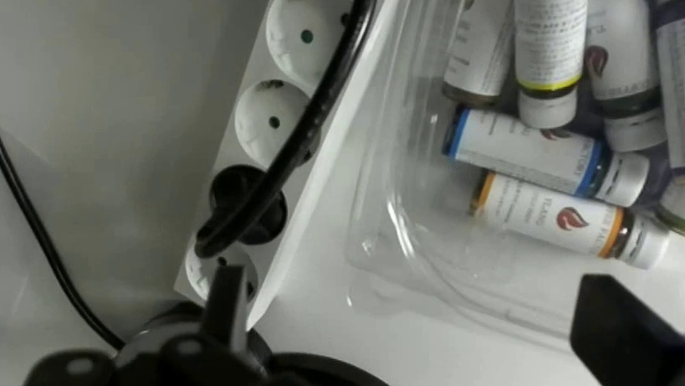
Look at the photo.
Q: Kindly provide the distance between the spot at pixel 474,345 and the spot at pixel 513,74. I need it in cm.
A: Around 14.1 centimeters.
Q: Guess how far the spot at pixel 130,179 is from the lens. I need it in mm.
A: The spot at pixel 130,179 sits about 353 millimeters away.
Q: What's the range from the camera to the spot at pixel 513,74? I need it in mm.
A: That's 278 millimeters.
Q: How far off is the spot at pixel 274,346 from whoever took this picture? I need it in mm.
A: I'd estimate 367 millimeters.
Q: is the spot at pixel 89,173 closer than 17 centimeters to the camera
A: no
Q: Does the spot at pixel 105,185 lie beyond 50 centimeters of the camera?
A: no
